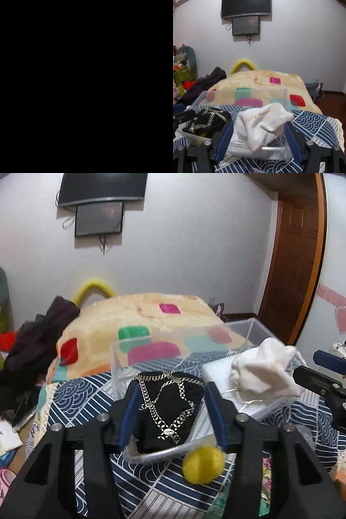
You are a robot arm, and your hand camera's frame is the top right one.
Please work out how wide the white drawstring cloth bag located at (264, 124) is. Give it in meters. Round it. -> I'd say 0.07 meters.
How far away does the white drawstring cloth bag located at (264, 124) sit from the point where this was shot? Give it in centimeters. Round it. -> The depth is 17 centimeters.
